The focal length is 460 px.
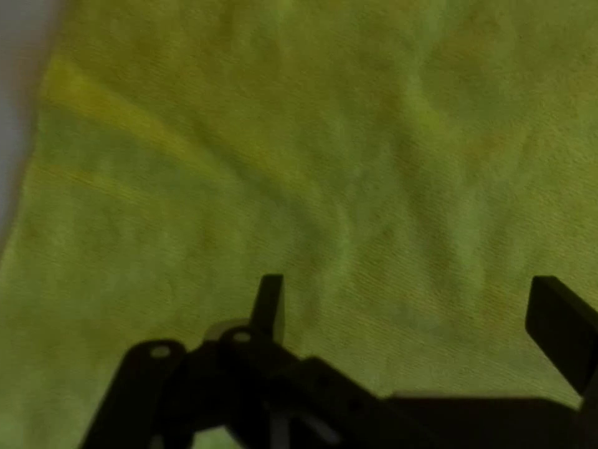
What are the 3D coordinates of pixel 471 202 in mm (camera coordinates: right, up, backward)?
(81, 10, -211)

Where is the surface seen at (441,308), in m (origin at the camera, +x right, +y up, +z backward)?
(0.070, -0.042, -0.221)

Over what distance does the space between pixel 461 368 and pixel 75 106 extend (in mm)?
228

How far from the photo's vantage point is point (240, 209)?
22.6 cm

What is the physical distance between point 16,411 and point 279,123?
0.21m

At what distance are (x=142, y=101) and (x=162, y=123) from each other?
1.3cm

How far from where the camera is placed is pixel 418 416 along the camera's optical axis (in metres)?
0.09

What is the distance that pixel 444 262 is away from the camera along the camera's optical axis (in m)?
0.22

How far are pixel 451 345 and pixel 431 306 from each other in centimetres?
2.3

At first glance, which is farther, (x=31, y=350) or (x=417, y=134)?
(x=31, y=350)

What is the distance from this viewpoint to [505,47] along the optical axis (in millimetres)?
199

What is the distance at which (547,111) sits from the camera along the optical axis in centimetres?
20.2

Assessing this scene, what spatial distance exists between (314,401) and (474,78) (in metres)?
0.17

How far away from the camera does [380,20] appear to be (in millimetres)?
203

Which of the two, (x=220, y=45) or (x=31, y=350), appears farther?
(x=31, y=350)

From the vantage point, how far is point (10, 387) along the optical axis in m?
0.25

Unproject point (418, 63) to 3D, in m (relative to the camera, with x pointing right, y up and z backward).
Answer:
(0.054, 0.073, -0.205)

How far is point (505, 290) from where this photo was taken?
0.22m

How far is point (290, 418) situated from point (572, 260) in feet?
0.58

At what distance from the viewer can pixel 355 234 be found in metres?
0.22
